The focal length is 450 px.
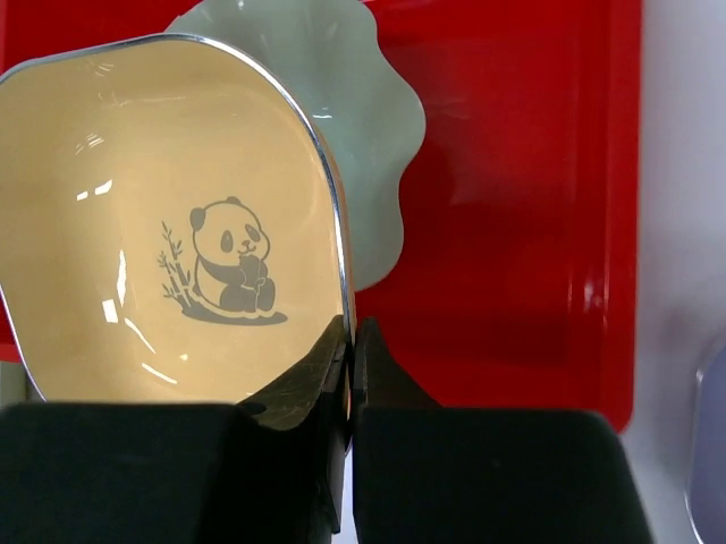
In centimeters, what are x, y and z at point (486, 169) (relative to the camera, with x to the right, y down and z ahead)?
(7.2, -6.4, 28.4)

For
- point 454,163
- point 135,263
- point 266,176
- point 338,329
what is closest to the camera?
point 338,329

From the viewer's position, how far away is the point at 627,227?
0.631ft

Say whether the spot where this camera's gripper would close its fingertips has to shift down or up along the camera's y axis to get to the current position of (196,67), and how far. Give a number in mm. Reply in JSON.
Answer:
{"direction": "up", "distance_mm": 84}

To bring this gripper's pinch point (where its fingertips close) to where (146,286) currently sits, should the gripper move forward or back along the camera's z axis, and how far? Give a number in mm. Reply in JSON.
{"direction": "forward", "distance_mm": 32}

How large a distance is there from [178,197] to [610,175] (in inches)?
7.15

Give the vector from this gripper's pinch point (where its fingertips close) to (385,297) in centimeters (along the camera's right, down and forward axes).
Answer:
(1.4, 0.0, 15.4)

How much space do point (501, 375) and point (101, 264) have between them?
0.722 feet

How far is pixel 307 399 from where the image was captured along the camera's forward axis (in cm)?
7.8

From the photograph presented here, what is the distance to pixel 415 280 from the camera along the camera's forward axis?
0.973 ft

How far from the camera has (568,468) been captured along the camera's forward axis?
3.0 cm

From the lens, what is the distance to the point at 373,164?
0.821 feet

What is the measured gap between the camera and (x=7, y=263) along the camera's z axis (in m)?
0.164

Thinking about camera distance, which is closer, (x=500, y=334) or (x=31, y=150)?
(x=31, y=150)

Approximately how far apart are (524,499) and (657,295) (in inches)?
10.67

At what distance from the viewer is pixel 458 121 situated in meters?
0.292

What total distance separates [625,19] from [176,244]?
215 mm

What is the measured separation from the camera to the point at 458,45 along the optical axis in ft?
0.962

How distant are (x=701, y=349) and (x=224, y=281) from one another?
25.4cm

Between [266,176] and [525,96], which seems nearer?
[266,176]

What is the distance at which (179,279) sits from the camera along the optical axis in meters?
0.176

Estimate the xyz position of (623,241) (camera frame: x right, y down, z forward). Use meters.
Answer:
(0.109, -0.012, 0.193)

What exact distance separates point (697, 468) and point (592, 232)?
0.149 meters

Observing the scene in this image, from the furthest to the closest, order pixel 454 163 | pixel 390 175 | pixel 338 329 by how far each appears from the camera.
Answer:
pixel 454 163, pixel 390 175, pixel 338 329

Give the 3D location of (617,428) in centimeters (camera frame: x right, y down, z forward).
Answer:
(10.6, 7.0, 19.1)

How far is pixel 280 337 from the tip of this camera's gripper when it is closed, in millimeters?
37

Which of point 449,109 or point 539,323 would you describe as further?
point 449,109
